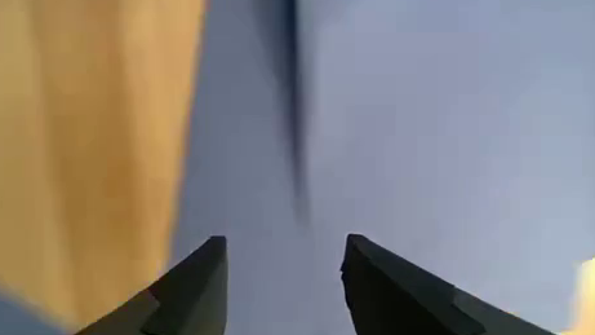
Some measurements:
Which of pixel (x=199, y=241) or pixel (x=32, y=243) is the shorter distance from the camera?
Going with pixel (x=32, y=243).
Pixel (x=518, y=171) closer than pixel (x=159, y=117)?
Nope.
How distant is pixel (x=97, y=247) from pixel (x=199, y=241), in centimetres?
Close to 4.2 cm.
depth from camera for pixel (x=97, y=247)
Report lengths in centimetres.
I'd say 15.4 cm.
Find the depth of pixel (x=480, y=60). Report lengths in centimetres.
Pixel (x=480, y=60) sits about 25.5 cm away.
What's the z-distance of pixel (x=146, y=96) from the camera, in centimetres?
That's 16.0 cm.
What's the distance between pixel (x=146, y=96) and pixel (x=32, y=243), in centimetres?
About 7.0 cm apart.
